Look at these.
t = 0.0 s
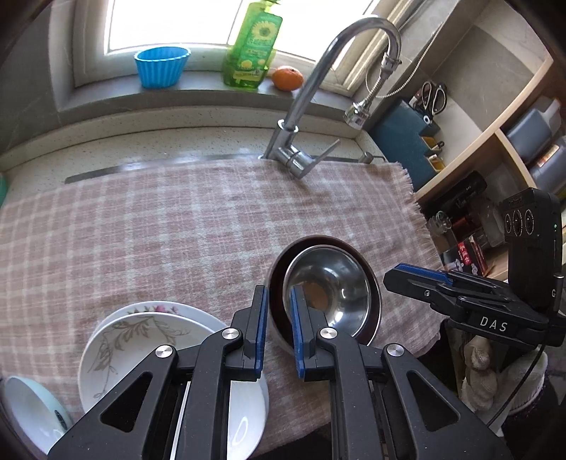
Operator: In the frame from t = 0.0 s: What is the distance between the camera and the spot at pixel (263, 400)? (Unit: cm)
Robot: 16.0
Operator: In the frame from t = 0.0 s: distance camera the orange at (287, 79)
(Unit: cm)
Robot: 40.4
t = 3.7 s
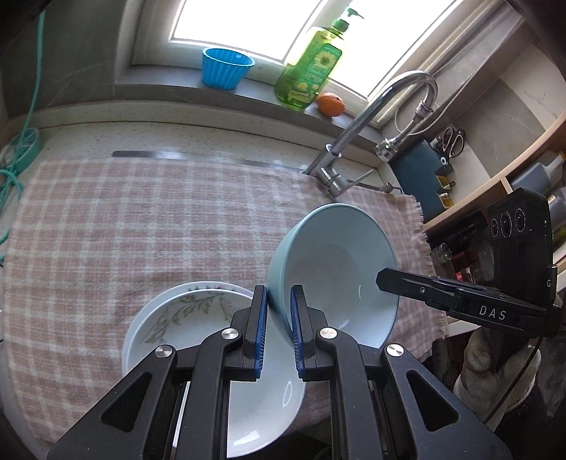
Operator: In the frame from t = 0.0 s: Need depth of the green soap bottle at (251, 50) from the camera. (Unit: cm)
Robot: 29.8
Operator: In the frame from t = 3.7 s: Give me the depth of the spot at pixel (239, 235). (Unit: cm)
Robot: 30.2
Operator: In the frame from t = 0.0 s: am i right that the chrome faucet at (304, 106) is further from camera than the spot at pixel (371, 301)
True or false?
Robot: True.
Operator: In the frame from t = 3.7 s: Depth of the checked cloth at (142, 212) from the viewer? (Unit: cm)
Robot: 24.9
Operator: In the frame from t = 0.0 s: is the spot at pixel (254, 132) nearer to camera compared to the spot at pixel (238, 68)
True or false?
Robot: False.
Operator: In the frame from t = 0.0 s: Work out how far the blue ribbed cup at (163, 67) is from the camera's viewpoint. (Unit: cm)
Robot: 26.0
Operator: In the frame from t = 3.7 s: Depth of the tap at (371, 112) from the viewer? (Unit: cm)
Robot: 30.0
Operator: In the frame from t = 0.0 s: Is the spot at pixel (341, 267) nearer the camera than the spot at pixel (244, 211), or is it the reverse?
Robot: spot at pixel (341, 267)
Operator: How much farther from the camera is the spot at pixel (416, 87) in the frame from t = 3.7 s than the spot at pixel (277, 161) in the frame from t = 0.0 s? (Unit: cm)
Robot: 10.5
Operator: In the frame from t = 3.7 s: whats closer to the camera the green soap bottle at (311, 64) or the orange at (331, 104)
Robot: green soap bottle
